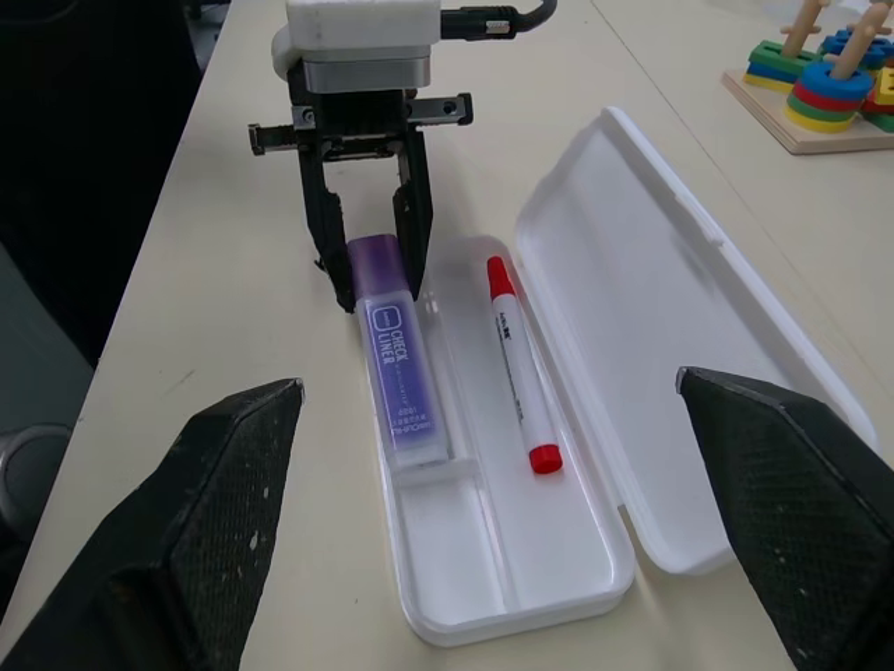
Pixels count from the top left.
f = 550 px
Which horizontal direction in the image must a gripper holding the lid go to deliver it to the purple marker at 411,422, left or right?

left

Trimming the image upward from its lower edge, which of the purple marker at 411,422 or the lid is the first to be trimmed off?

the purple marker

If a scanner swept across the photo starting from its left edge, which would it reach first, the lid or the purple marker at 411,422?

the purple marker

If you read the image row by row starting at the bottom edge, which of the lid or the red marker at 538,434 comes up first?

the red marker

